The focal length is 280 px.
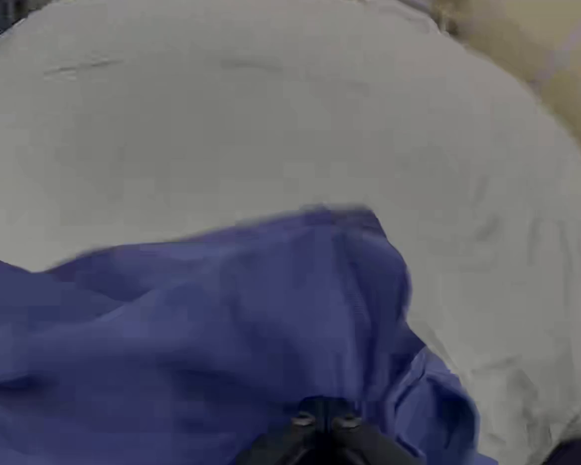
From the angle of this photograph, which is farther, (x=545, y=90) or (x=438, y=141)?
(x=545, y=90)

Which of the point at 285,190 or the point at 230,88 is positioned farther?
the point at 230,88

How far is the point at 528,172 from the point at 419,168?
22.9 cm

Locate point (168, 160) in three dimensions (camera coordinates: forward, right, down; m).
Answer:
(0.183, -0.084, -0.051)

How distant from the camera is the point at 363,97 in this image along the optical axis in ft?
0.90

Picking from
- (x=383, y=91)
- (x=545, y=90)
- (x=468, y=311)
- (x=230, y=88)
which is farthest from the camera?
(x=545, y=90)

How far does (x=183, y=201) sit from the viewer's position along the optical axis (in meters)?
0.17

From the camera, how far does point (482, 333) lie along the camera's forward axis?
0.14 metres

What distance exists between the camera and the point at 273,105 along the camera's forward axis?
234 millimetres

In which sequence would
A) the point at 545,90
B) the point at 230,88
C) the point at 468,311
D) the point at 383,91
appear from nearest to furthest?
the point at 468,311 → the point at 230,88 → the point at 383,91 → the point at 545,90

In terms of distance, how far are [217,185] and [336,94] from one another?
0.541 ft

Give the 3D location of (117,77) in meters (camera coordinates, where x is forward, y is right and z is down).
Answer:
(0.233, -0.179, -0.162)

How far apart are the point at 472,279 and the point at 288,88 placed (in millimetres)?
232

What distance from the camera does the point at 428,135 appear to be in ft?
0.86

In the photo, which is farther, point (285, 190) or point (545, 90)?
point (545, 90)

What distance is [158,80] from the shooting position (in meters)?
0.23

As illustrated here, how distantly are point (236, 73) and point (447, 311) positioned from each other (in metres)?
0.28

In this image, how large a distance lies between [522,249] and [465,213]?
0.08 metres

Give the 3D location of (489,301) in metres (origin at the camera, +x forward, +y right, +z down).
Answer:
(0.166, 0.143, 0.047)

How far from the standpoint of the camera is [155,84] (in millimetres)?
231

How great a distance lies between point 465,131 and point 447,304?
25.8cm

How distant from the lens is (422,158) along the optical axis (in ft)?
0.78

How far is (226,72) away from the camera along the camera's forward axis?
256 mm
